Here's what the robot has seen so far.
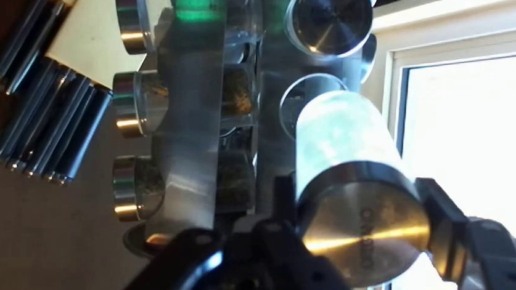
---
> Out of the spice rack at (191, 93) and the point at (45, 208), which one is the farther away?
the point at (45, 208)
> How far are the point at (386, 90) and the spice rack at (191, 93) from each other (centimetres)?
52.8 centimeters
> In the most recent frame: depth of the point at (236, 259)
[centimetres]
11.8 centimeters
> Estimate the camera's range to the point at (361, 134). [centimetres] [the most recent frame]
16.8 centimeters
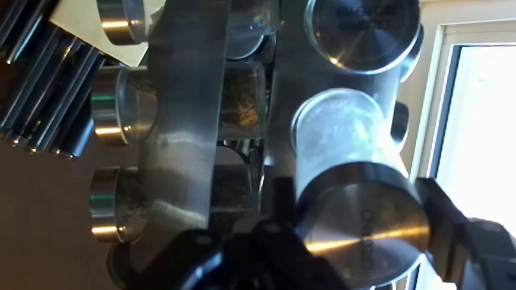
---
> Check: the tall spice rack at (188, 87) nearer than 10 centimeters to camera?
no
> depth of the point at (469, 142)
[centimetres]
64.0 centimeters
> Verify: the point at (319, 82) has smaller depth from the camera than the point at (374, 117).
no
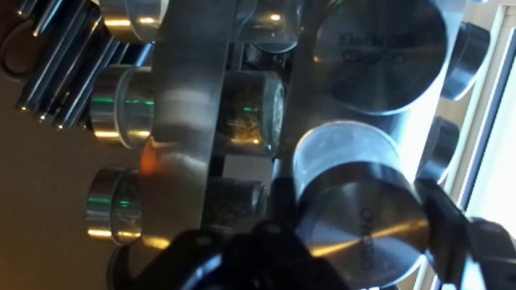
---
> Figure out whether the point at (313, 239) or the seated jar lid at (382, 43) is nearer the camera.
the point at (313, 239)
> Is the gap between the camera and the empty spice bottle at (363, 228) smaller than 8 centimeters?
no
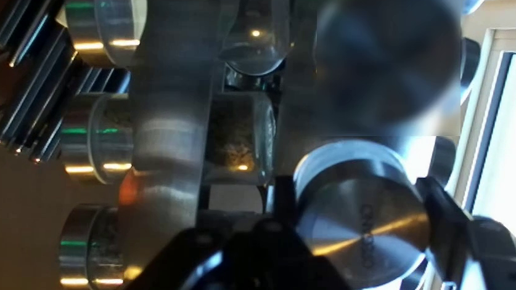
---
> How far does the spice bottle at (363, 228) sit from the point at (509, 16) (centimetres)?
51.9 centimeters
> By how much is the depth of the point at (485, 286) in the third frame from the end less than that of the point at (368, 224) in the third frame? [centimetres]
4.8 centimeters
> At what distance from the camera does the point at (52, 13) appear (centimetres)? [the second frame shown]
44.2 centimeters
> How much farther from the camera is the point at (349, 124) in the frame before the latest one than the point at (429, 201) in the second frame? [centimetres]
2.7 centimeters
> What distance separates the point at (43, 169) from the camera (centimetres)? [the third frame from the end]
56.2 centimeters
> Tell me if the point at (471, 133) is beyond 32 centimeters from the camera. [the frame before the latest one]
yes
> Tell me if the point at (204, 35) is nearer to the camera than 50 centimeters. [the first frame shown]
yes
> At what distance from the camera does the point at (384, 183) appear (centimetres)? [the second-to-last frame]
13.9 centimeters
